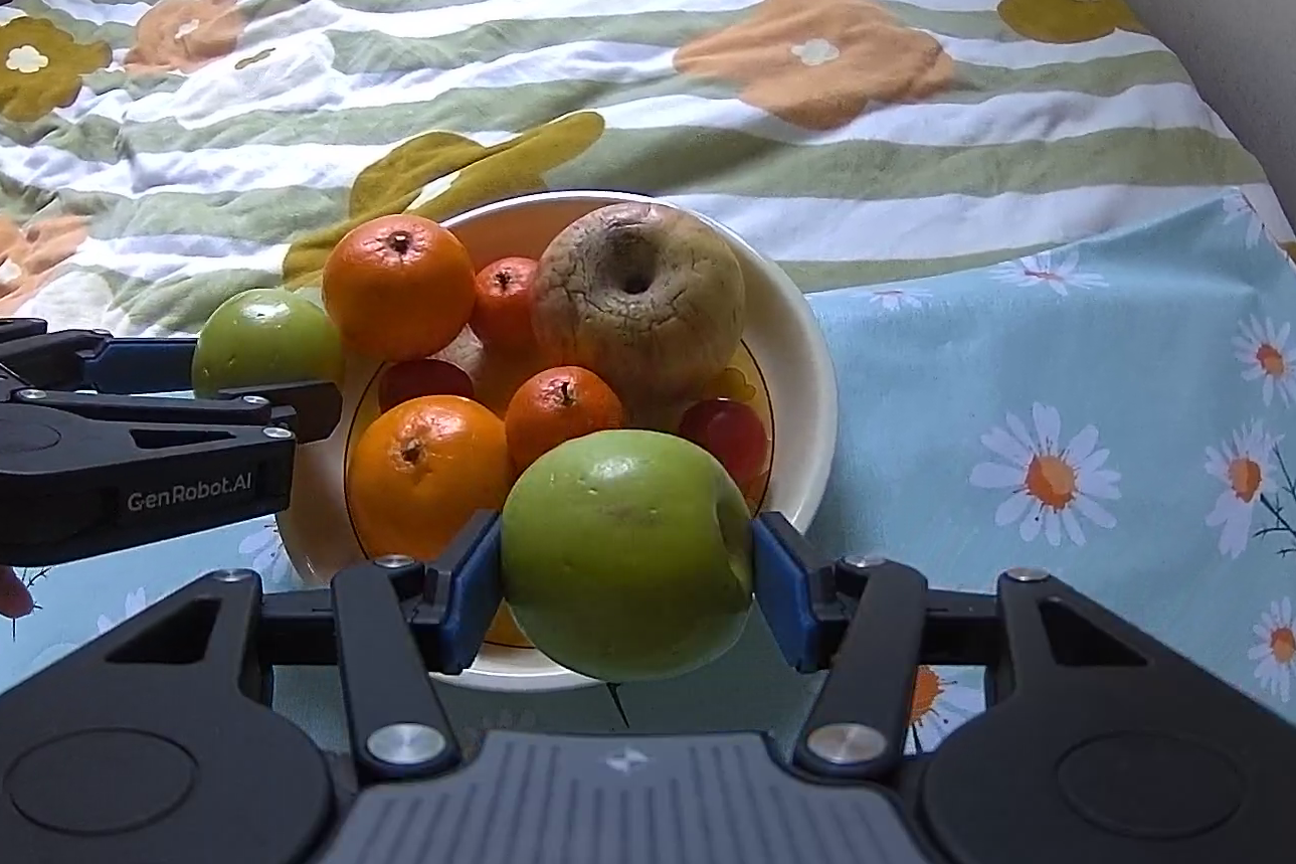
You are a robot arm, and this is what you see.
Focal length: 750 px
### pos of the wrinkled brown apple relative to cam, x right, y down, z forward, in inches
(0.2, -0.8, 9.6)

